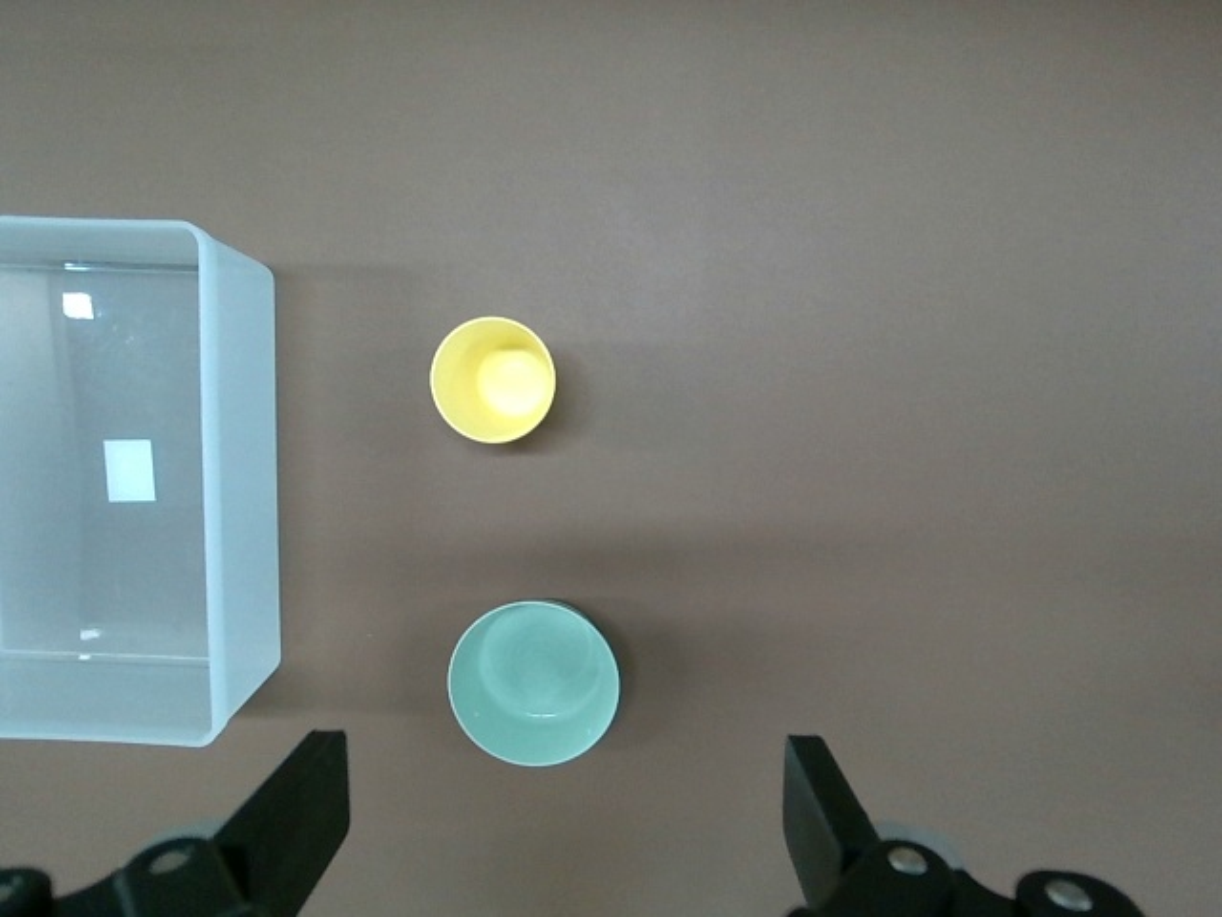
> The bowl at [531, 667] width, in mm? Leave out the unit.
122
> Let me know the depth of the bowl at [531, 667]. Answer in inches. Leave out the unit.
22.0
